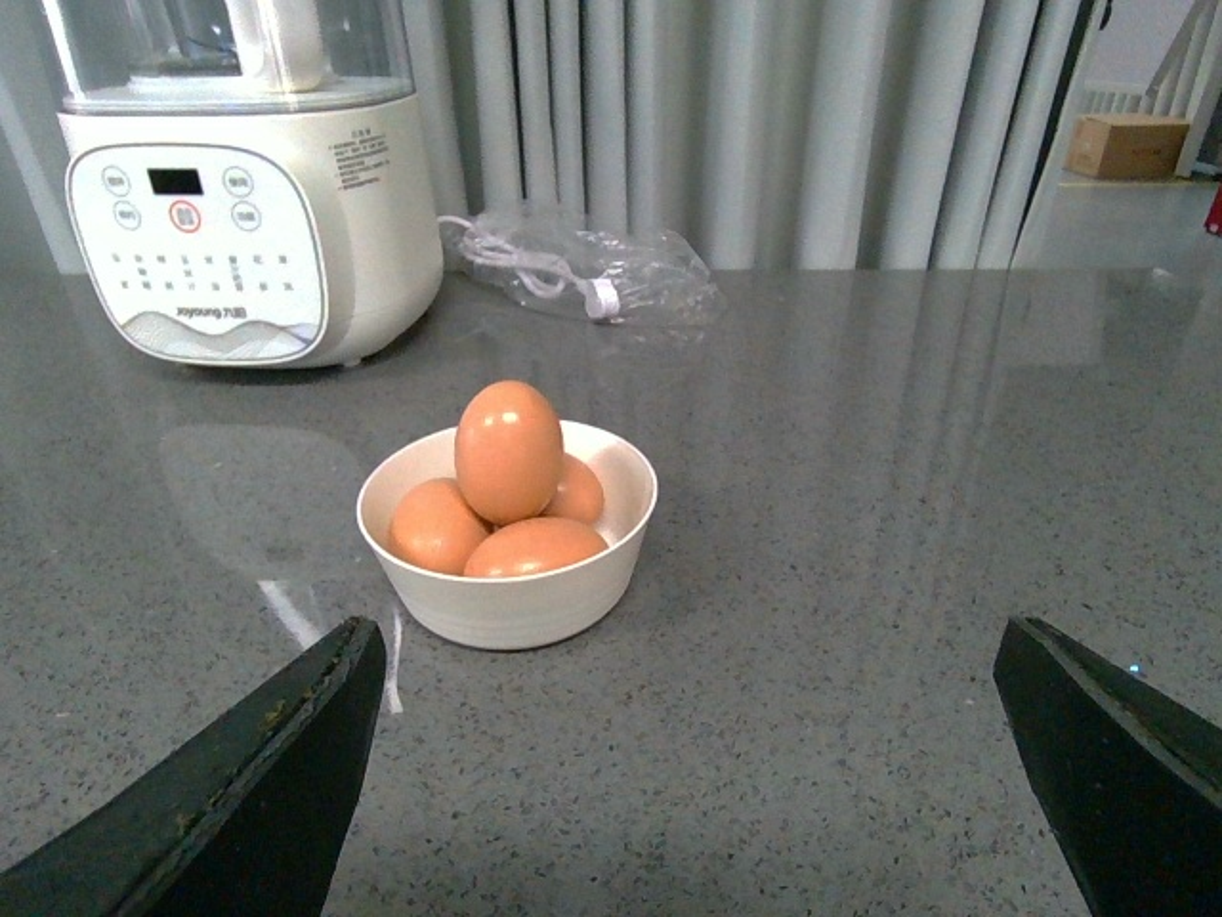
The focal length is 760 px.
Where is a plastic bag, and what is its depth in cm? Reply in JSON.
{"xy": [566, 268], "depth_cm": 61.7}
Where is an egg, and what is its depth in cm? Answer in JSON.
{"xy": [506, 438], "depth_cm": 27.9}
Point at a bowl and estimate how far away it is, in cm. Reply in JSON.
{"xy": [524, 612], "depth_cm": 26.6}
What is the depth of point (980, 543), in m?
0.343
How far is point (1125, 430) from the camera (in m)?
0.436
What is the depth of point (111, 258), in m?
0.449
